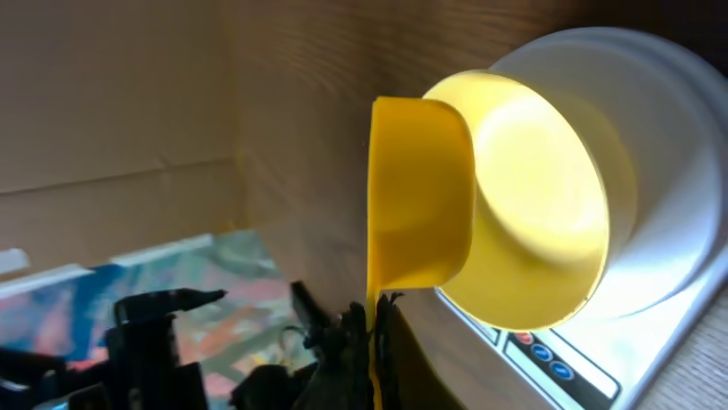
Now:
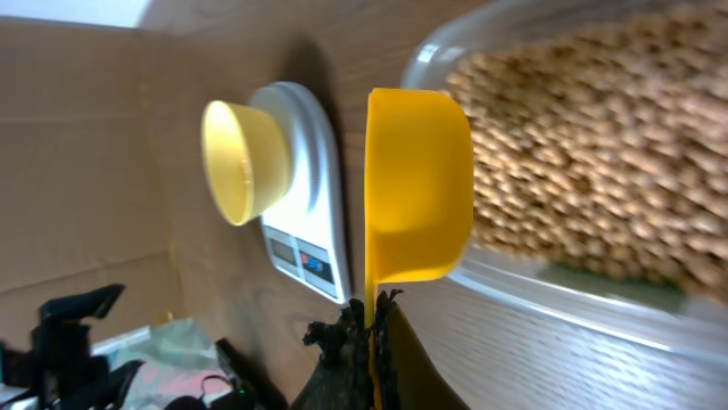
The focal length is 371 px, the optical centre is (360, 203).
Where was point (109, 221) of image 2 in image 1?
[171, 117]
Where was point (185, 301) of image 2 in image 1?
[249, 212]
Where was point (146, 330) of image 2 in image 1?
[207, 237]
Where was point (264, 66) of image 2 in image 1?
out of view
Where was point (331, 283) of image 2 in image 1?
[586, 408]
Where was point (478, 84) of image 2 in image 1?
out of view
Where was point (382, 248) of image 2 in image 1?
moved
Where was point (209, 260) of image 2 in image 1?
[295, 198]
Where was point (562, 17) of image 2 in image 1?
out of view
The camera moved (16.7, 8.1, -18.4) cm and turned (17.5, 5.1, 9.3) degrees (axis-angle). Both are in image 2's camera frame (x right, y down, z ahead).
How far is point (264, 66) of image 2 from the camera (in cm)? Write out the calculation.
Match in image 1: out of view, so can't triangulate
Depth by eye: about 43.1 cm
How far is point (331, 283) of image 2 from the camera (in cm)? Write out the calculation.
Match in image 1: (586, 408)
Lens distortion: small
Without the rotation = (586, 408) rotated by (-17.5, -5.1, -9.3) degrees = (633, 522)
Parallax in x = 633 - 331 = 302 px
Pixels from centre = 633 - 360 = 273 px
Depth = (focal length * move right - pixels from centre * move ahead) / parallax = (371 * 16.7 - 273 * (-18.4)) / 302 = (6195.7 - (-5023.2)) / 302 = 11218.9 / 302 = 37.1 cm
